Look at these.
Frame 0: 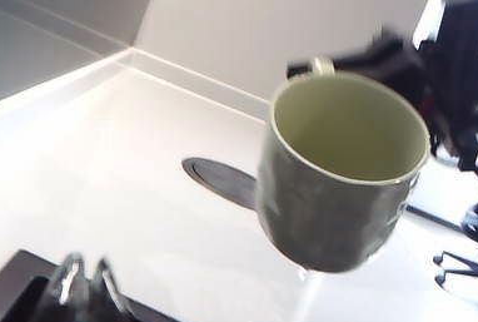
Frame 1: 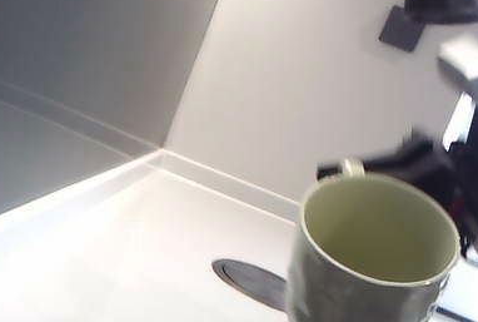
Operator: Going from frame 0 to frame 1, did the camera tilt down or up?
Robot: Up.
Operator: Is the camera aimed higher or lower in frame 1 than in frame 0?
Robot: Higher.
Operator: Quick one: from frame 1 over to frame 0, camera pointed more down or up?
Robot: Down.
